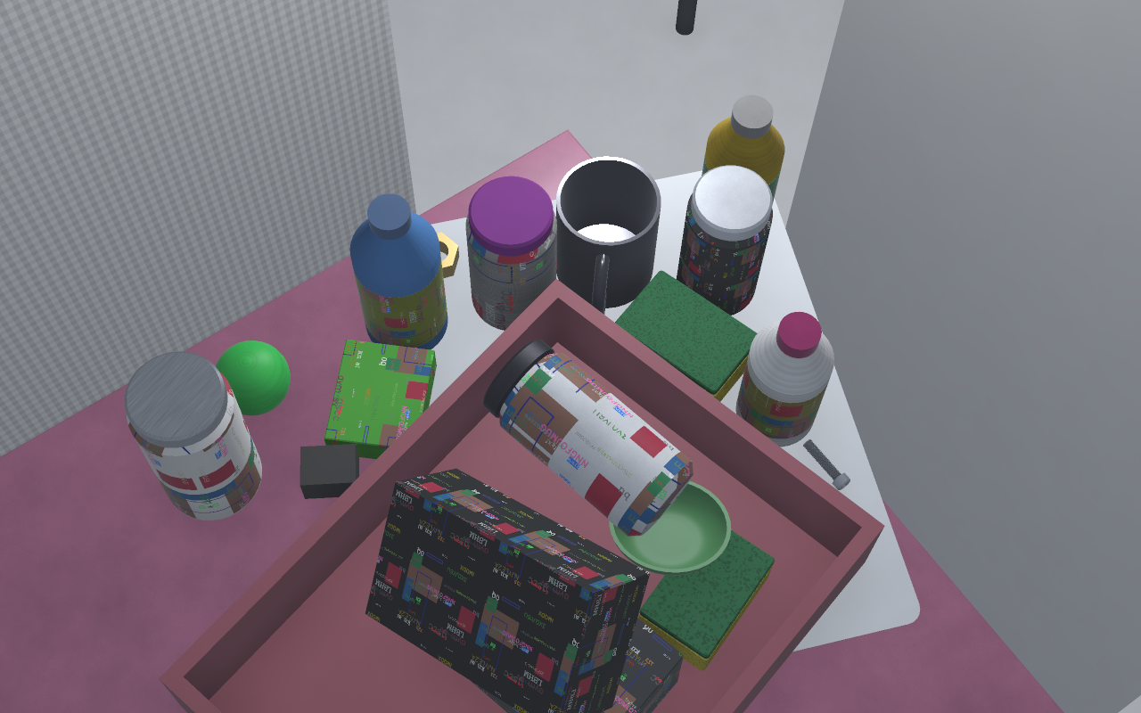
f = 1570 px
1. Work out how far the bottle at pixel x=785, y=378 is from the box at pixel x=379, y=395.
30 cm.
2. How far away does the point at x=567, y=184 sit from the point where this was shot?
119 cm.
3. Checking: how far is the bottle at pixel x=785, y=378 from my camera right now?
111 cm.
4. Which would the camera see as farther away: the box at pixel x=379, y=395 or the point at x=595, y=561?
The box at pixel x=379, y=395.
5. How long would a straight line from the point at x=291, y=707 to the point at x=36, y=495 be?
26 cm.
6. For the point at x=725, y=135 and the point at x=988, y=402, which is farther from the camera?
The point at x=988, y=402.
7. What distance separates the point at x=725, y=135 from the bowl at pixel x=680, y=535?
30 cm.
